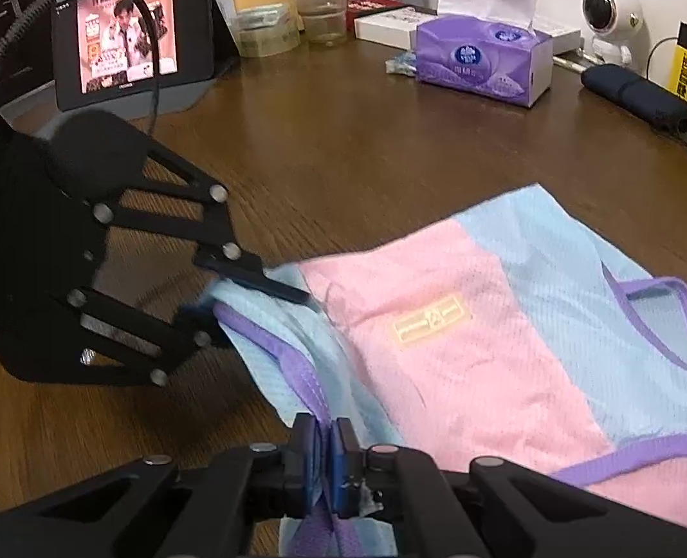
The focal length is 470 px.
The distance from the camera to the tablet near <132, 53> comes out to 60.3 cm.
The distance separating the tablet near <132, 53> and the purple tissue box near <483, 59> is roughly 48.8 cm.
The camera is separated from the purple tissue box near <483, 59> by 44.2 cm.
The real-world distance between pixel <653, 512> and pixel <458, 539> is approximately 17.2 cm.
By my estimate, pixel <655, 414> is 19.6 cm from the camera.
Looking through the camera, pixel <74, 335> is about 18.1 cm away.
In the real scene, pixel <480, 213> and pixel <680, 228> are separated by 16.9 cm, point to point.
For pixel <458, 539> versus pixel <680, 228>, the deeper object is pixel <680, 228>.
